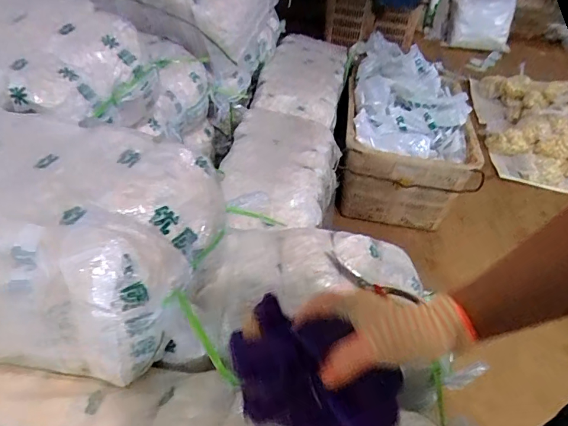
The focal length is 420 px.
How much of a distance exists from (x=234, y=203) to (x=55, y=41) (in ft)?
1.45

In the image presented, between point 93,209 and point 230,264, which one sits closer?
point 93,209

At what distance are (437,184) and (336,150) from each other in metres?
0.42

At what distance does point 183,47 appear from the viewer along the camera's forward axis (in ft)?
3.69

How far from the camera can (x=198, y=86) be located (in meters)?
1.19

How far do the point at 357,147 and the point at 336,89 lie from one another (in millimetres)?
235

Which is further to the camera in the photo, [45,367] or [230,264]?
[230,264]

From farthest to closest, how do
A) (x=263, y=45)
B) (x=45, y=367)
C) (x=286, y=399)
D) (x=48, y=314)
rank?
(x=263, y=45) > (x=45, y=367) > (x=48, y=314) > (x=286, y=399)

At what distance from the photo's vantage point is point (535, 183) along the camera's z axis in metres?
1.99

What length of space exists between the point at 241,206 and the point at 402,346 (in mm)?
338

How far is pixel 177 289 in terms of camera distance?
0.45m

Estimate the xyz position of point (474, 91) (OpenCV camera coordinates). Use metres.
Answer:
(1.169, -0.747, 2.576)

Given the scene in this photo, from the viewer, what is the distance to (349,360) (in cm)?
35.4

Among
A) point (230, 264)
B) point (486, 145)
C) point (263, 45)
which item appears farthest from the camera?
point (486, 145)

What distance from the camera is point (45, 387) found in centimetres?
47.0

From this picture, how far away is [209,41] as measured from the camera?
116.8 cm

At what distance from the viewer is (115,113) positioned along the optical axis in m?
0.80

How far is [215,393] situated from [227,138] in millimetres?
1053

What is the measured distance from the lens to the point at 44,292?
399mm

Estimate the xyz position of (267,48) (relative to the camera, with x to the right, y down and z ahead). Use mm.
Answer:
(-56, -566, 1440)

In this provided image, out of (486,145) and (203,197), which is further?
(486,145)

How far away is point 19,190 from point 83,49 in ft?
1.25

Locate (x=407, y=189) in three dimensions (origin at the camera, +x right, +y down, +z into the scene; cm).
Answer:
(44.9, -8.7, 151.8)
